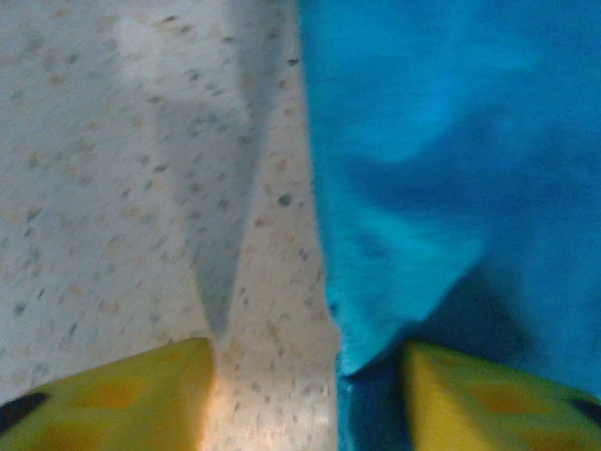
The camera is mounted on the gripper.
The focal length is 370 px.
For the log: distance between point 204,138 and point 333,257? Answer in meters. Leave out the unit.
0.043
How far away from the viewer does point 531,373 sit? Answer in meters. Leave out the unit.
0.084
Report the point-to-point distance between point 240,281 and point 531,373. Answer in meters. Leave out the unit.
0.073
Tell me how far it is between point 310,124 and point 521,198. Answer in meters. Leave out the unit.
0.051
